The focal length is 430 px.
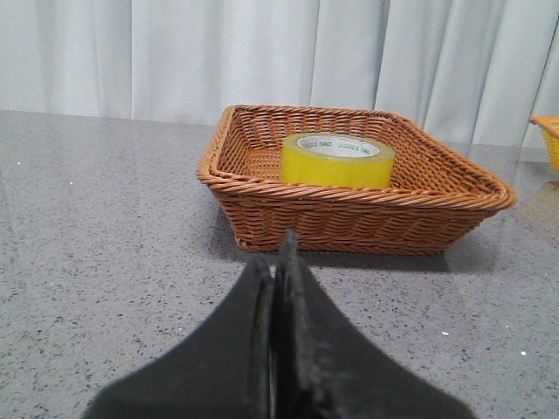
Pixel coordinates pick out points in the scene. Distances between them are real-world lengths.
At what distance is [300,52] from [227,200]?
491mm

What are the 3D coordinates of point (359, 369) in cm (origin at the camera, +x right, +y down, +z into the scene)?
(1.2, 2.8, 6.6)

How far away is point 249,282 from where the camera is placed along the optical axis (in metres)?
0.102

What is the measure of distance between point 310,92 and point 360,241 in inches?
18.52

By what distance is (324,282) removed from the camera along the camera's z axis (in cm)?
30.7

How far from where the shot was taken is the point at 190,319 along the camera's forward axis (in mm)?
259

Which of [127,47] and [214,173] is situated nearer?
[214,173]

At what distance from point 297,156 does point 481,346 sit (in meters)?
0.212

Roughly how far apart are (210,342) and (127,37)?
2.432 ft

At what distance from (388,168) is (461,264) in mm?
104

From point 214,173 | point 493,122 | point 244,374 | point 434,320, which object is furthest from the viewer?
point 493,122

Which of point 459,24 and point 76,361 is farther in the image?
point 459,24

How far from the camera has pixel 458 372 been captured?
233mm

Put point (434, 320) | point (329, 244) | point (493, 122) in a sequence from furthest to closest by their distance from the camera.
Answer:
point (493, 122), point (329, 244), point (434, 320)

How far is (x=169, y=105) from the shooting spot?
76.3 centimetres

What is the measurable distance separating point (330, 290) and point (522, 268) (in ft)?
0.554

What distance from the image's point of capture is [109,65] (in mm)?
734

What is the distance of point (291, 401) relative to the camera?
7.0 cm

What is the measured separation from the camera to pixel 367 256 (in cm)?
35.0

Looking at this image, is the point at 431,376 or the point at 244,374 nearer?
the point at 244,374

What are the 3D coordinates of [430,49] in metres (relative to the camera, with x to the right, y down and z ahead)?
(0.257, -0.241, 0.739)

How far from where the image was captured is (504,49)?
73.7cm

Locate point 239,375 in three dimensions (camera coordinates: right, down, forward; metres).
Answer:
(-0.006, 0.027, 0.063)
